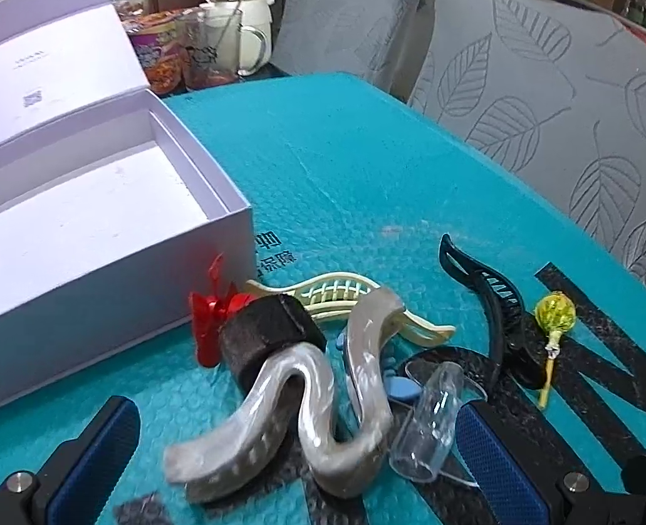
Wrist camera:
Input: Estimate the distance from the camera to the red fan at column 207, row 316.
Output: Around 6.5 in
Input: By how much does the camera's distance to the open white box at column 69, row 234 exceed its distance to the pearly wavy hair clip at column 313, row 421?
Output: Around 4.2 in
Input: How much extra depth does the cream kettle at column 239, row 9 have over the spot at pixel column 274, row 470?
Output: Around 11.4 in
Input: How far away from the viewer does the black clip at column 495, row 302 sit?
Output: Around 8.0 in
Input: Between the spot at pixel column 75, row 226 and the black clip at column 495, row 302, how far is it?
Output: Around 11.4 in
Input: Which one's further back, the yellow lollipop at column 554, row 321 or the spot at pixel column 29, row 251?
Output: The spot at pixel column 29, row 251
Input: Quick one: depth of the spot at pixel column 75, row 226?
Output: Around 9.6 in
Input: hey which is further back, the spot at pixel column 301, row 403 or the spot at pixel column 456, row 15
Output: The spot at pixel column 456, row 15
